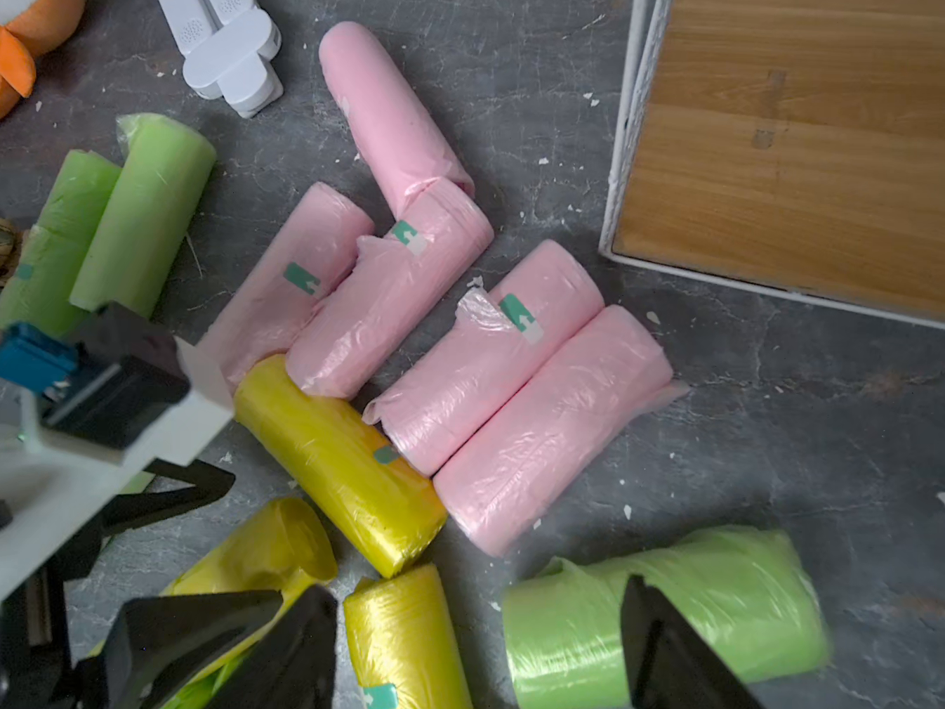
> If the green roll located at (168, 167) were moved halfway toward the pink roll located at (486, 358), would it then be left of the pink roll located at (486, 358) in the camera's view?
Yes
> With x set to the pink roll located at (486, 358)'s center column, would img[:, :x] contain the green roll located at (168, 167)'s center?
Yes
